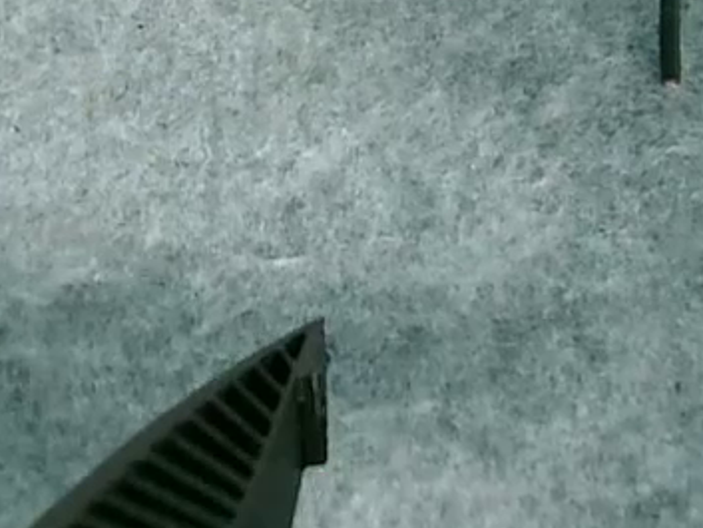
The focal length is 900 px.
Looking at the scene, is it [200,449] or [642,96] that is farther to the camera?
[642,96]

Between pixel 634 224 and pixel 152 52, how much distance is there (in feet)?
0.325

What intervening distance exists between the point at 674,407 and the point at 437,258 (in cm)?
5.0

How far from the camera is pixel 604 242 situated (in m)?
0.166

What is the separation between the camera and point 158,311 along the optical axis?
17.2 cm

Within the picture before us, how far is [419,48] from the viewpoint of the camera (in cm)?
17.3

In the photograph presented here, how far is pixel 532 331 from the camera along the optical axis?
6.52 inches

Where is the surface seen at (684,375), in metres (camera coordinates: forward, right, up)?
(0.163, 0.060, -0.020)

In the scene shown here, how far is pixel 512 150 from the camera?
169 millimetres

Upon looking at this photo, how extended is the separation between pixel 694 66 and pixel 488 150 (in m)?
0.042

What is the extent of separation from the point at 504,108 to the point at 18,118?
3.75 inches

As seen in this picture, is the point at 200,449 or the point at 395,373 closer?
the point at 200,449

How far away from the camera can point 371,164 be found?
17.1 centimetres

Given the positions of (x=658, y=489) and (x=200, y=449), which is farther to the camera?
(x=658, y=489)

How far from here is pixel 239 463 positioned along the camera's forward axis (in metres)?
0.108

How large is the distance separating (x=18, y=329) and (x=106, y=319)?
0.017 m

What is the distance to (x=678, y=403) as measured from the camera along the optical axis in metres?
0.162

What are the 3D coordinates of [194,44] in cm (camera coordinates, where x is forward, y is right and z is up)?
(17.7, -3.1, 4.3)

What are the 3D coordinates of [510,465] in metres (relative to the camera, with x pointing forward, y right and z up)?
(0.164, 0.029, -0.036)

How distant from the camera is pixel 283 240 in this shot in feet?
0.562

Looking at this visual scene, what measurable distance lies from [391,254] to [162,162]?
0.048 meters
